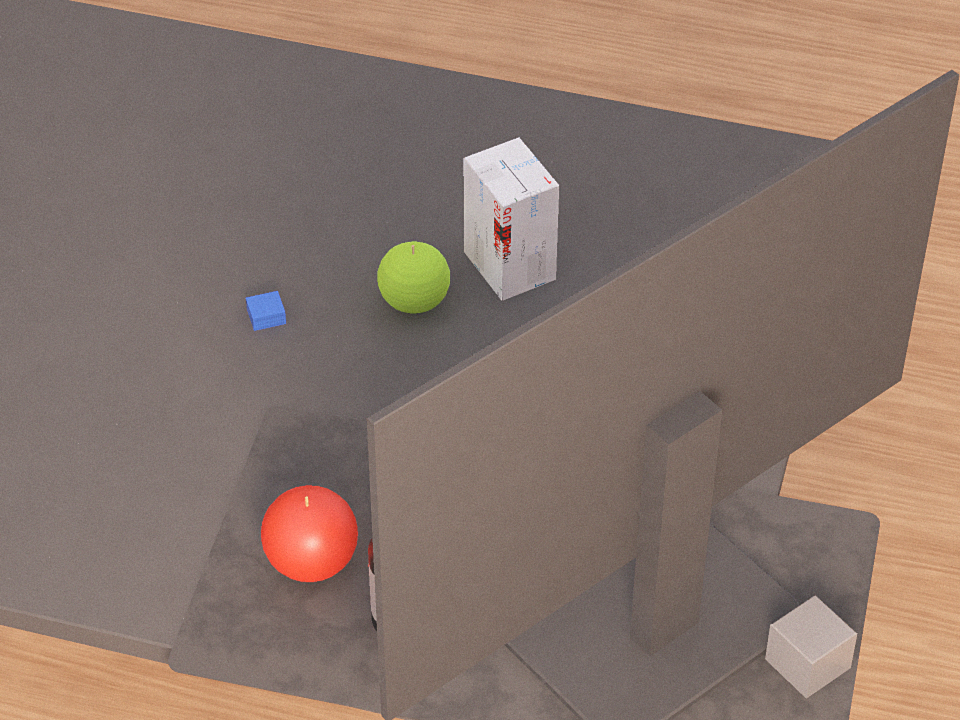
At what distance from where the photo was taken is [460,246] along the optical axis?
237.6 centimetres

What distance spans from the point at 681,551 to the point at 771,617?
0.489ft

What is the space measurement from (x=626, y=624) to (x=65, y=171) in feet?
2.57

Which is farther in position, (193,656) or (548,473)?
(193,656)

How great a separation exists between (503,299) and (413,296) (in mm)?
98

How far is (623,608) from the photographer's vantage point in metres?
2.06

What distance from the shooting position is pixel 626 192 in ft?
7.97

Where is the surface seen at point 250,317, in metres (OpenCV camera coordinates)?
(-0.216, -0.040, 2.303)

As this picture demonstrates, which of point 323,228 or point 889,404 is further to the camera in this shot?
point 889,404

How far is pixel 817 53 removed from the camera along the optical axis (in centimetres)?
365.2

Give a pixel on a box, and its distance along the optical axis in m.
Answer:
(510,218), 2.251 m

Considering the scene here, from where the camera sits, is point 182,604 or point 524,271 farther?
point 524,271

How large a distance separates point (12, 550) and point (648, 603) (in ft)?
1.84

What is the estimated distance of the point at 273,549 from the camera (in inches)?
80.95

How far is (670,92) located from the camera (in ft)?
11.78

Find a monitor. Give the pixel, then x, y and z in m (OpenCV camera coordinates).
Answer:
(648, 436), at (0.128, 0.058, 1.852)

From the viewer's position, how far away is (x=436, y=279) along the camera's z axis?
227.7cm

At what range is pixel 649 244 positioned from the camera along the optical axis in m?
2.38

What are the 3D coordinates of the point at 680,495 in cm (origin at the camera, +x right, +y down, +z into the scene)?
(15.6, 10.5, 189.5)
